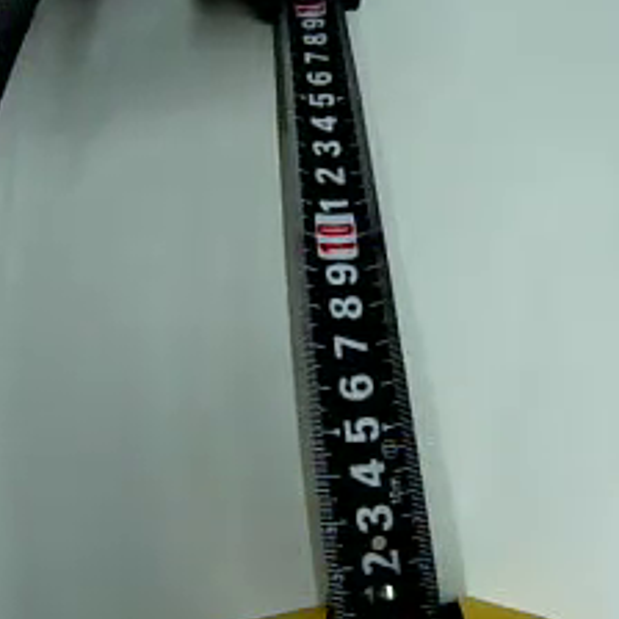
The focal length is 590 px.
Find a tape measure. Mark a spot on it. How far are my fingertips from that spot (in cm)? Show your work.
Where the fingertips would meet: at (409, 583), depth ≈ 12.5 cm
Tape measure: at (360, 440), depth ≈ 12.2 cm
Ahead = object depth − fingertip depth = 12.2 − 12.5 = -0.3 cm
Right of the fingertips ≈ -1.1 cm
Down from the fingertips ≈ -3.6 cm
Total distance = √(ahead² + right² + down²) = √((-0.3)² + (-1.1)² + (-3.6)²) = 3.8 cm
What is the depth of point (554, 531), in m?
0.132
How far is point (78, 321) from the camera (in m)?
0.159
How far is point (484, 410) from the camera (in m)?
0.144
